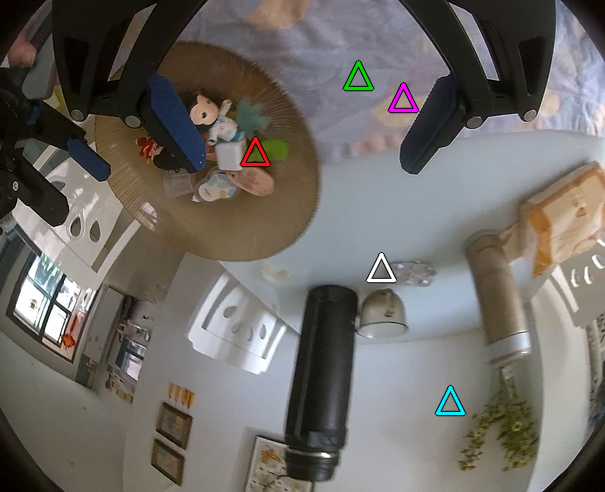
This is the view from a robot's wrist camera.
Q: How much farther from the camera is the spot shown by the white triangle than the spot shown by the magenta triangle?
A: 21.9 centimeters
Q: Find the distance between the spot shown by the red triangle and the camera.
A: 21.6 centimeters
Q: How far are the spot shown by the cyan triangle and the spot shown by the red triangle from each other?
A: 85.7 centimeters
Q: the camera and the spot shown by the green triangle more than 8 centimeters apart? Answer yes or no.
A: Yes
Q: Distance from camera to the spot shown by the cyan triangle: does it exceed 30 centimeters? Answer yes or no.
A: Yes
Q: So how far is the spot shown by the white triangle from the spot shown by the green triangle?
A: 31.4 centimeters
